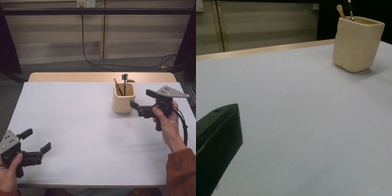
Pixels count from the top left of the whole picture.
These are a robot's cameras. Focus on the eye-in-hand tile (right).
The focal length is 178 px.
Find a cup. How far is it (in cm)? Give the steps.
Pixel: (357, 43)
Opposite edges: (335, 40), (377, 49)
Span in the image = √((377 − 335)² + (49 − 40)²) = 43 px
Real span ≈ 9.8 cm
Distance from the camera = focal length × real span ÷ span in the image = 178 × 9.8 ÷ 43 = 40.6 cm
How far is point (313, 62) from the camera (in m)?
0.446
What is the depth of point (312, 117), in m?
0.269
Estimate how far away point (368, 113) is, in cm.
29.3
